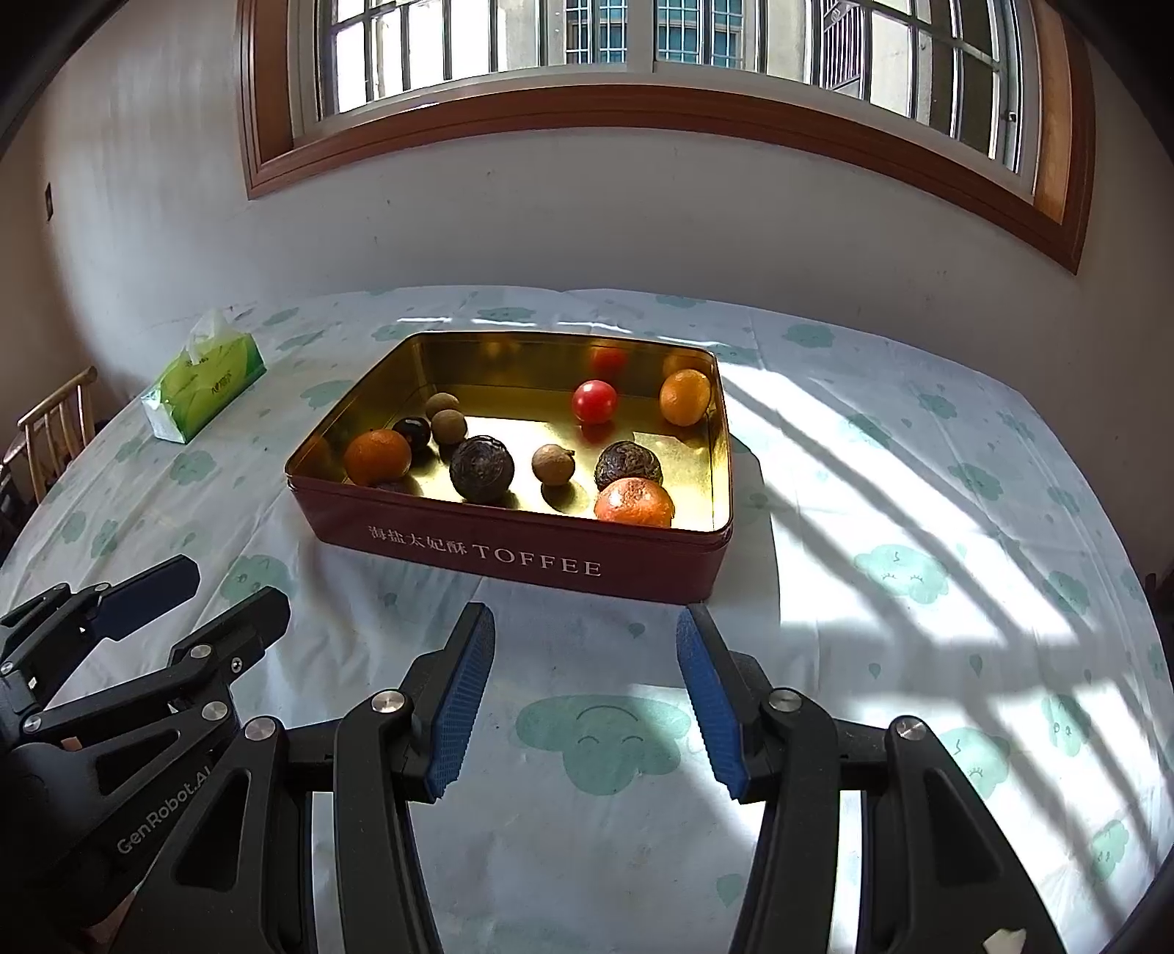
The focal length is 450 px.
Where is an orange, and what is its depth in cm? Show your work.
Position in the image: (637, 501)
Edge pixels: (598, 497), (673, 504)
Size in pixels = sqrt((673 - 598)^2 + (504 - 497)^2) = 75 px
Real size: about 3.7 cm
Depth = focal length * real size / size in pixels = 450 * 3.7 / 75 = 22.2 cm
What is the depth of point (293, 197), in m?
0.58
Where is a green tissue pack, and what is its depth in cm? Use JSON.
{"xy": [218, 362], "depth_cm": 33.9}
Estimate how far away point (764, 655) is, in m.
0.19
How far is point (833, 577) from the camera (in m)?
0.22
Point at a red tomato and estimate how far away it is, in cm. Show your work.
Position in the image: (593, 402)
Edge pixels: (571, 402), (617, 402)
Size in pixels = 617 - 571 = 46 px
Real size: about 3.1 cm
Depth = focal length * real size / size in pixels = 450 * 3.1 / 46 = 30.3 cm
